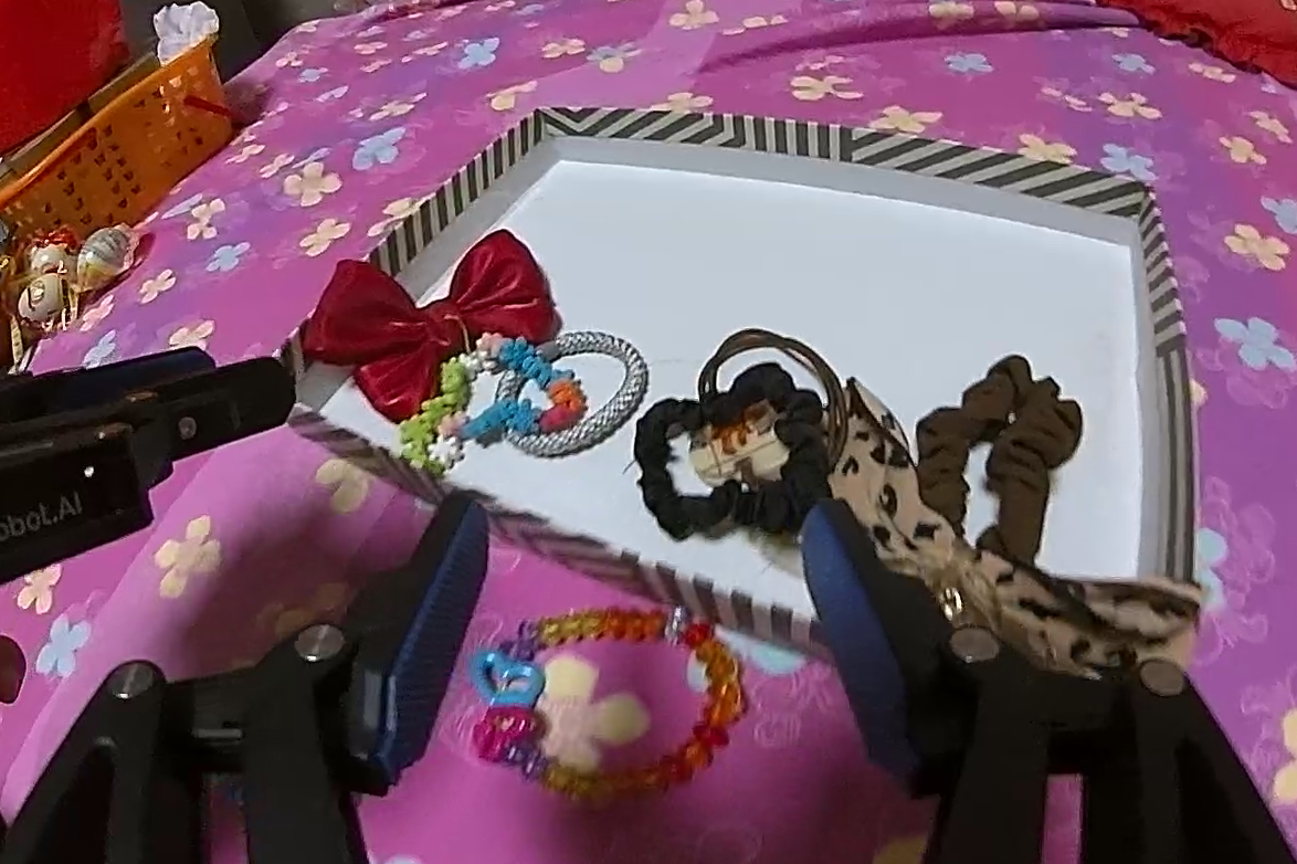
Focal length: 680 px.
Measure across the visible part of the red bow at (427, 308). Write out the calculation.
True size ≈ 9.9 cm
Endpoints: (331, 363), (530, 251)
Apparent size = √((530 - 331)² + (363 - 251)²) = 228 px
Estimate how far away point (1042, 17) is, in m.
0.437
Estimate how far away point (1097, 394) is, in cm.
20.3
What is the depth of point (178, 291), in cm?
39.4
